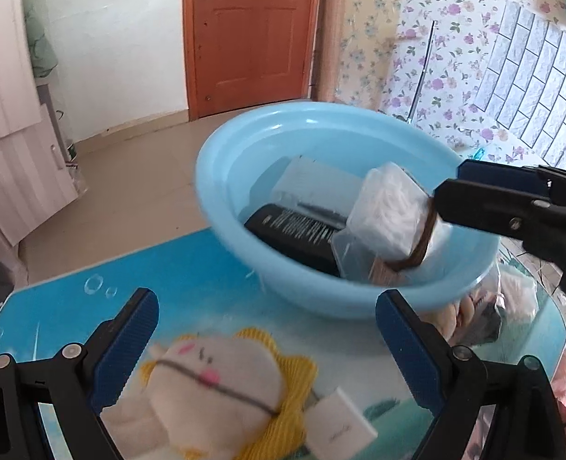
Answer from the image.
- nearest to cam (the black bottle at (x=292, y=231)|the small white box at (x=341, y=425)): small white box
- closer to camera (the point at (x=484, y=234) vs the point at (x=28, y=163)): point at (x=484, y=234)
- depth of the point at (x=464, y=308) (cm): 18.8
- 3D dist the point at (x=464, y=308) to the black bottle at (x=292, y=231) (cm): 16.0
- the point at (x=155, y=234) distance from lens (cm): 98.5
